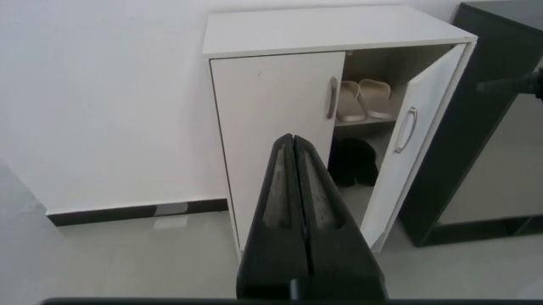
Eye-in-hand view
From the camera's point of view, which is nearer: point (x=512, y=212) or point (x=384, y=42)? In the comparison between point (x=512, y=212) and point (x=384, y=42), the closer to the camera is point (x=384, y=42).
How far back from the lens is point (x=141, y=69), in centimetres? A rough figure will do. In this image, the depth of point (x=141, y=69) is roughly 70 centimeters.
Which is more close to camera, point (x=96, y=234) or point (x=459, y=185)? When point (x=96, y=234) and point (x=459, y=185) are compared by distance to the camera, the closer is point (x=459, y=185).
Checking: how far is point (x=449, y=292) from my camera right now, in centimetres? A rough figure will do. In this image, the depth of point (x=449, y=292) is roughly 88 centimeters.
Compute the depth of point (x=65, y=108) in camera coordinates. In centimetres, please. A rough figure will do. From the viewpoint of this photo, point (x=65, y=108) is 74 centimeters away.
